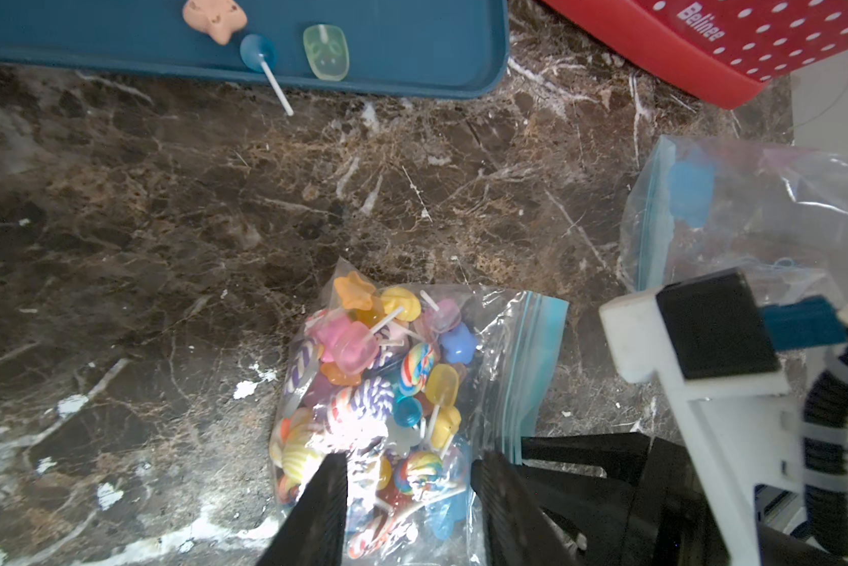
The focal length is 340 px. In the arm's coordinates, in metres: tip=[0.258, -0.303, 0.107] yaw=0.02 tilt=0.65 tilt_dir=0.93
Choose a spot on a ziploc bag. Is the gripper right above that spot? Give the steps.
Ziploc bag: at (419, 374)
Going straight down, the gripper lands at: (349, 401)
Error right in the picture ≈ 0.037 m
Error up in the picture ≈ 0.007 m
Picture right, in the arm's axes = (cos(yaw), sin(yaw)) = (cos(0.02), sin(0.02)) = (1.000, 0.020)
Picture up, in the arm's axes = (-sin(yaw), cos(yaw)) = (-0.020, 1.000)
Move = error right × picture right + error up × picture up = 0.037 × (1.000, 0.020) + 0.007 × (-0.020, 1.000) = (0.037, 0.008) m
New position = tip + move = (0.258, -0.303) + (0.037, 0.008) = (0.295, -0.295) m
Distance to move = √(0.037² + 0.008²) = 0.038 m
Lined up (within 0.02 m)? 0.038 ≥ 0.02, so no
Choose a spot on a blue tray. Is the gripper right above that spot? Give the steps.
Blue tray: at (425, 28)
Going straight down, the gripper lands at: (349, 401)
Error right in the picture ≈ 0.048 m
Error up in the picture ≈ 0.190 m
Picture right, in the arm's axes = (cos(yaw), sin(yaw)) = (cos(0.02), sin(0.02)) = (1.000, 0.020)
Picture up, in the arm's axes = (-sin(yaw), cos(yaw)) = (-0.020, 1.000)
Move = error right × picture right + error up × picture up = 0.048 × (1.000, 0.020) + 0.190 × (-0.020, 1.000) = (0.044, 0.191) m
New position = tip + move = (0.258, -0.303) + (0.044, 0.191) = (0.302, -0.112) m
Distance to move = √(0.044² + 0.191²) = 0.196 m
Lined up (within 0.02 m)? 0.196 ≥ 0.02, so no
